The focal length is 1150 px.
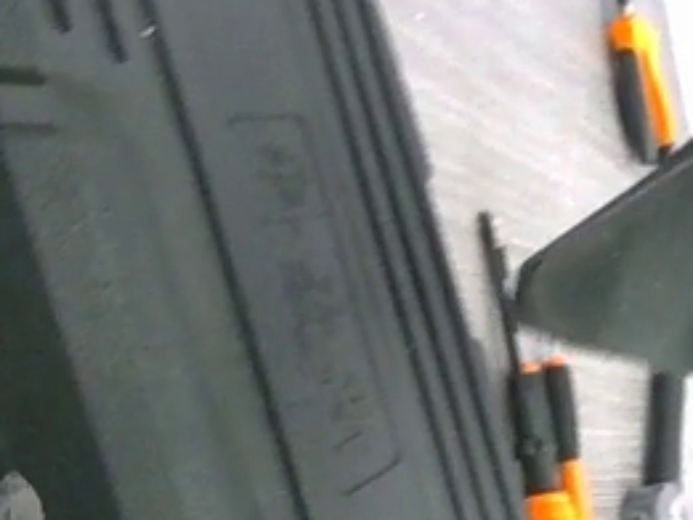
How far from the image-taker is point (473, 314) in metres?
0.458

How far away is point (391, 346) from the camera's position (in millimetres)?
269

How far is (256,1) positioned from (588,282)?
99mm

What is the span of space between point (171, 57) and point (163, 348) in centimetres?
6.1

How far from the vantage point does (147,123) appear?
0.218 meters

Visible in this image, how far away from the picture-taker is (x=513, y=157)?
0.537 m

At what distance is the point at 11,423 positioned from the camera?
194 mm

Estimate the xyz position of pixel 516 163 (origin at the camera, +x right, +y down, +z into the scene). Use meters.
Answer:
(0.080, -0.044, 0.540)

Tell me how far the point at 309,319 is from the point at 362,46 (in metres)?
0.090

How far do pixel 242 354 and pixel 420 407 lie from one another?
0.067m

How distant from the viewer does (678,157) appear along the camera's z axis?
0.235 m

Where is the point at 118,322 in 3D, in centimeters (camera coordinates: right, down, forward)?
(-3.8, 1.1, 19.6)

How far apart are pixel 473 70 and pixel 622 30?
22.4cm

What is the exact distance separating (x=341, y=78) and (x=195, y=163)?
7.0cm

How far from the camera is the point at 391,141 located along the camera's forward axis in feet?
0.977

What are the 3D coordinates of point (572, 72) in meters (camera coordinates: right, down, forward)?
(0.126, -0.102, 0.644)

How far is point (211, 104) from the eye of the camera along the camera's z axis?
0.235 m

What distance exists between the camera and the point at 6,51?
0.654 ft
